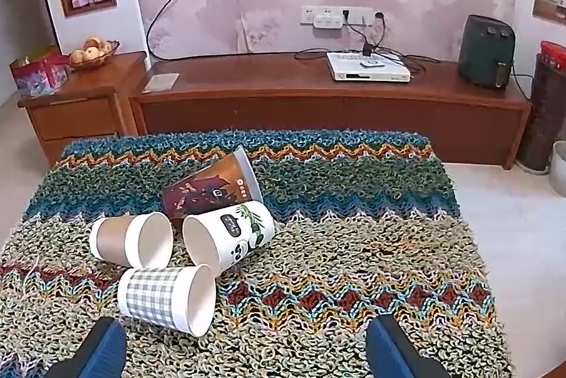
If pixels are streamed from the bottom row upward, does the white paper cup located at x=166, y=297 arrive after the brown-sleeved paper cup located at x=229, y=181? no
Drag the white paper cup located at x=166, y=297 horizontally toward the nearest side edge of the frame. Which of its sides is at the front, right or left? left
